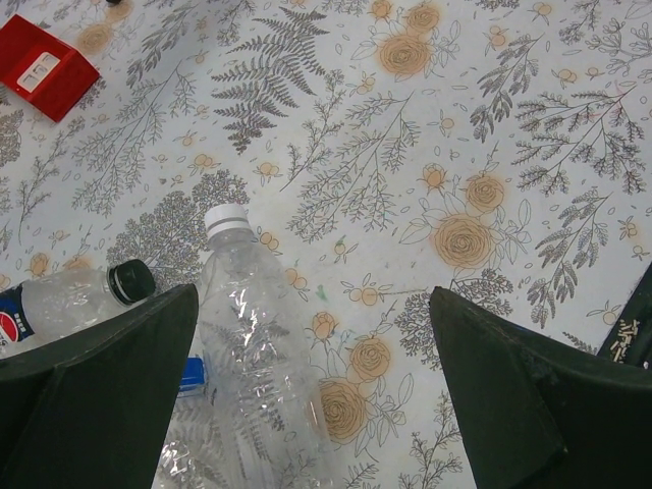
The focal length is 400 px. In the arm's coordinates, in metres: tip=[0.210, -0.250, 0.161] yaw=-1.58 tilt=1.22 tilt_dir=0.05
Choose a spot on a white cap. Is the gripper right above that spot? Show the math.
White cap: pixel (227, 216)
Where the gripper would land: (344, 339)
Offset right in the image ≈ -0.074 m
Offset up in the image ≈ 0.076 m
Image right, in the arm's axes = (cos(yaw), sin(yaw)) = (cos(-1.58), sin(-1.58)) = (-0.009, -1.000)
Image up, in the arm's axes = (-sin(yaw), cos(yaw)) = (1.000, -0.009)
Move = offset right × image right + offset up × image up = -0.074 × (-0.009, -1.000) + 0.076 × (1.000, -0.009) = (0.077, 0.073) m
Target = tip + move = (0.210, -0.250) + (0.077, 0.073) = (0.287, -0.177) m
Distance to move = √(0.077² + 0.073²) = 0.106 m
Lined up (within 0.02 m)? 0.106 ≥ 0.02, so no
